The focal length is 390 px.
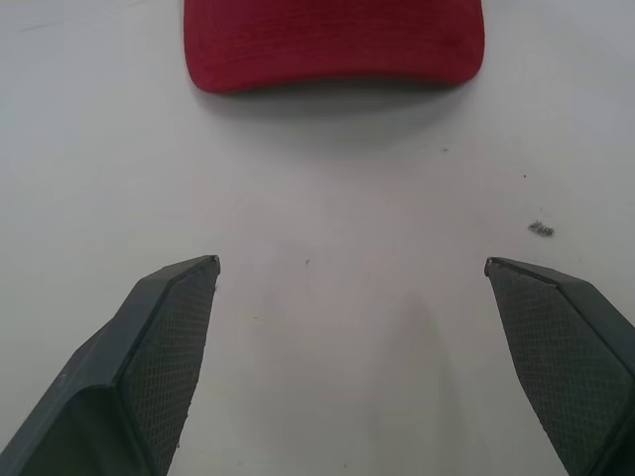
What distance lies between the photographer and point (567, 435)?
0.07m

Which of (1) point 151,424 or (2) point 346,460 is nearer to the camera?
(1) point 151,424

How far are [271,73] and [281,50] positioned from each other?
1.0cm

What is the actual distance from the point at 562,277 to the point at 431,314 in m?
0.06

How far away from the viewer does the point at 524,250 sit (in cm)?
14.4

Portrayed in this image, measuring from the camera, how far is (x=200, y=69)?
182mm

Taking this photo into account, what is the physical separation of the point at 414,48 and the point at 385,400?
0.442 ft

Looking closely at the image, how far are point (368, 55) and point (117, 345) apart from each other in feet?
0.46

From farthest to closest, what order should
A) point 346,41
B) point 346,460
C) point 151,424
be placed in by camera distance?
1. point 346,41
2. point 346,460
3. point 151,424

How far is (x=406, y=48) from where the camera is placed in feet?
0.52

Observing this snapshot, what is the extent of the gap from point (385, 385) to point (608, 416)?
6.9 cm

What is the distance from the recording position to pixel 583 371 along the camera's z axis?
6.5cm

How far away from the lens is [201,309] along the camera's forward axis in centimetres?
8.9

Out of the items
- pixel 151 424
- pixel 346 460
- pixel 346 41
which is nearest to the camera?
pixel 151 424

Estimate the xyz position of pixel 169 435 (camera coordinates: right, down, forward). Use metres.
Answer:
(-0.026, 0.035, 0.068)

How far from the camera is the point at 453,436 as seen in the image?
0.11 m

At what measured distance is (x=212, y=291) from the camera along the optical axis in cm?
9.8

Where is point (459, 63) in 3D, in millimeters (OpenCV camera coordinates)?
(63, -78, 171)

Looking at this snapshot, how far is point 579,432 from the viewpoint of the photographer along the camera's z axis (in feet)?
0.21

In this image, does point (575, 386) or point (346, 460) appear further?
point (346, 460)

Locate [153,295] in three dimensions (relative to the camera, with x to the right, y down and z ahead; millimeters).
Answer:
(-30, 10, 70)

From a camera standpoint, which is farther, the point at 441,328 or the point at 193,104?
the point at 193,104
